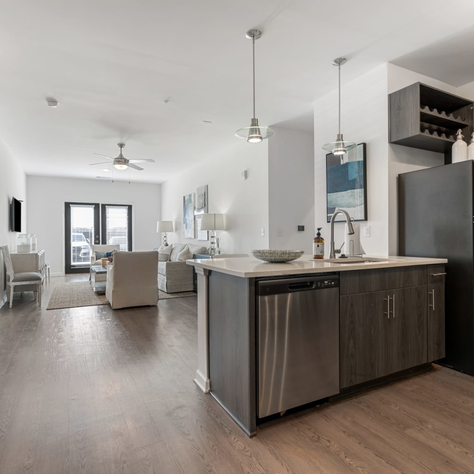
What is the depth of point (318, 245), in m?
2.758
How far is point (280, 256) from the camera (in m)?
2.303
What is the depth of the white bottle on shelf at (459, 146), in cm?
305.1
